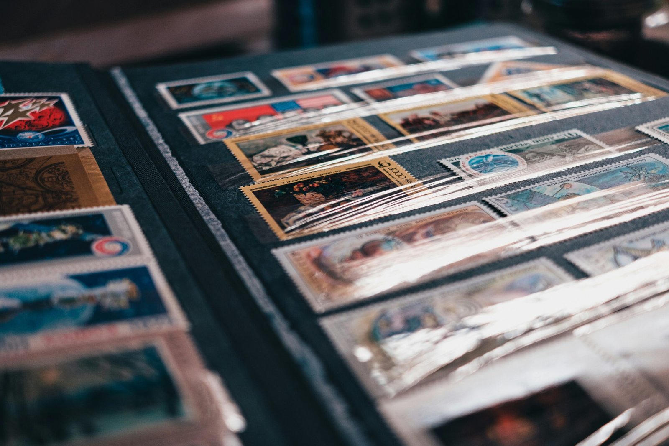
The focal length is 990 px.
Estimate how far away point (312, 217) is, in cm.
24.5
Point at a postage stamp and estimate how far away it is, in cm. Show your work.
Pixel: (427, 320)
Edge pixels: (343, 354), (556, 266)
Size in pixels = sqrt((556 - 343)**2 + (354 - 266)**2) = 230 px
Real size ~ 5.0 cm
Depth = focal length * real size / size in pixels = 990 * 5.0 / 230 = 21.5 cm
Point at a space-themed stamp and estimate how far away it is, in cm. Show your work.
Pixel: (363, 245)
Edge pixels: (292, 279), (487, 207)
Size in pixels = sqrt((487 - 292)**2 + (279 - 207)**2) = 208 px
Real size ~ 4.9 cm
Depth = focal length * real size / size in pixels = 990 * 4.9 / 208 = 23.3 cm
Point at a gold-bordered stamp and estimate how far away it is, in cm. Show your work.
Pixel: (331, 197)
Edge pixels: (257, 210), (420, 183)
Size in pixels = sqrt((420 - 257)**2 + (210 - 183)**2) = 165 px
Real size ~ 4.2 cm
Depth = focal length * real size / size in pixels = 990 * 4.2 / 165 = 25.2 cm
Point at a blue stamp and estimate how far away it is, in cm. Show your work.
Pixel: (529, 157)
Edge pixels: (446, 166), (605, 145)
Size in pixels = sqrt((605 - 446)**2 + (166 - 145)**2) = 160 px
Real size ~ 4.5 cm
Depth = focal length * real size / size in pixels = 990 * 4.5 / 160 = 27.8 cm
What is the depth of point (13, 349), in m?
0.20
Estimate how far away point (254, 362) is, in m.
0.20
